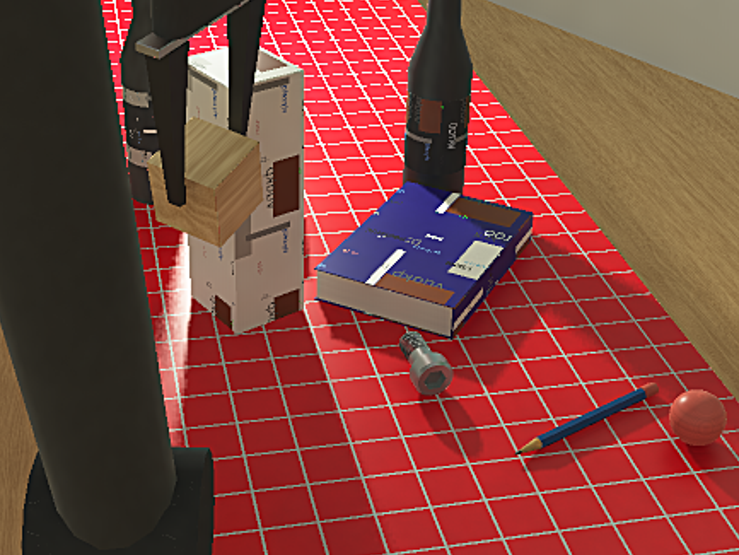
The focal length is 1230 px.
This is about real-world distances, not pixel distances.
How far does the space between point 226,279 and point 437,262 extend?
184 mm

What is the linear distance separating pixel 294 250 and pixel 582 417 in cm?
26.6

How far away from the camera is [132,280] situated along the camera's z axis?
412 millimetres

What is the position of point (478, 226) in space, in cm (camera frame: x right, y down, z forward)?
(9.7, -4.6, 110.2)

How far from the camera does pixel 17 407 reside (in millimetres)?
2182

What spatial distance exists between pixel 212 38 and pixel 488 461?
0.88 meters

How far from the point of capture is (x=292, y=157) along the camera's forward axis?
95.1 cm

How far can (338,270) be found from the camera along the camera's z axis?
1.03 meters

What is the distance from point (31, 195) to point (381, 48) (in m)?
1.24

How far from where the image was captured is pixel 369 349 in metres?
0.98

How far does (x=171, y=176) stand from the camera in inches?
31.27

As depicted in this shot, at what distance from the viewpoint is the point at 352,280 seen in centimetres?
102.1

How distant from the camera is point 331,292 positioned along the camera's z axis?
103.6 centimetres

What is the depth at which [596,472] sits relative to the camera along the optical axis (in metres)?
0.86

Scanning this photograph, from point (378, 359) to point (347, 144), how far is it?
400 mm

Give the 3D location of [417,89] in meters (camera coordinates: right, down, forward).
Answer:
(0.044, -0.172, 1.131)

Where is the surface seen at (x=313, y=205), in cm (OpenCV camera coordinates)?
(-5.4, -6.9, 119.1)
